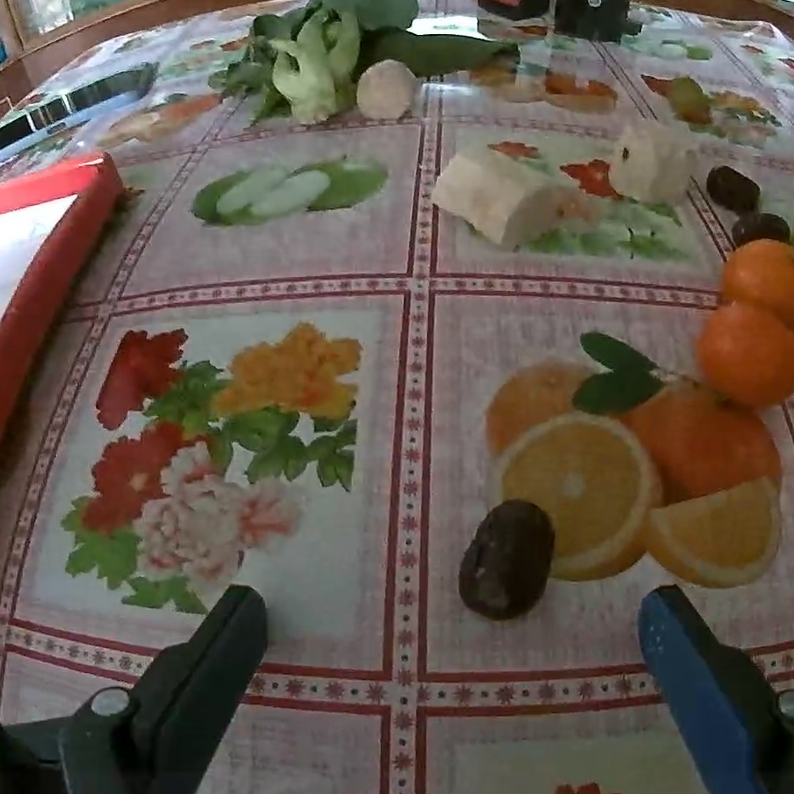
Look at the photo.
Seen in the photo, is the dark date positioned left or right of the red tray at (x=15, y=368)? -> right
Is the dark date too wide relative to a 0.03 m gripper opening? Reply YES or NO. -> NO
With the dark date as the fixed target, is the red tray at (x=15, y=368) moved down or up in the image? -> down
